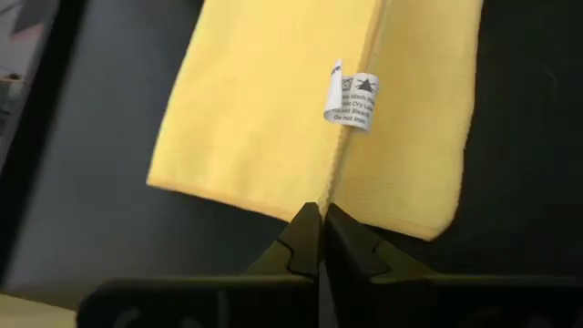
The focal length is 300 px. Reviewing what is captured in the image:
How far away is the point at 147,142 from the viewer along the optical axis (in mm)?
242

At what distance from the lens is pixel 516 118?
13.4cm

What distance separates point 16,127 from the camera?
0.316 meters

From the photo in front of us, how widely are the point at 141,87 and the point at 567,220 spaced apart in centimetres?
30.4

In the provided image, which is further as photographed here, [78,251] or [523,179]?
[78,251]

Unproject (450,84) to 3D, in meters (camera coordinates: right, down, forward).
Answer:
(0.078, -0.041, 0.146)

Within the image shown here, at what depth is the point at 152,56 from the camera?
272 mm

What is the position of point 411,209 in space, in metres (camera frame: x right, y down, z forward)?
(0.054, 0.019, 0.135)

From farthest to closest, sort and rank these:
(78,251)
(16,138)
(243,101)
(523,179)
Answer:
(16,138), (78,251), (243,101), (523,179)

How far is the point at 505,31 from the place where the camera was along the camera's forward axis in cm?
14.7

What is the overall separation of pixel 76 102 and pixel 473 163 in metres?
0.368

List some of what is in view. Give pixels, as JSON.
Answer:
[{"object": "white label", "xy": [351, 102]}]

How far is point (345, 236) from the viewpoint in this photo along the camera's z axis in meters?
0.078

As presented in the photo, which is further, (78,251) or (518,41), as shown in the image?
(78,251)

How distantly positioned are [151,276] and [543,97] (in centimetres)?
24.5

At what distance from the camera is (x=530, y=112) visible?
13.2cm

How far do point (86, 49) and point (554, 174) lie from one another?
428mm

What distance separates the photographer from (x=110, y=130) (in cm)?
26.9
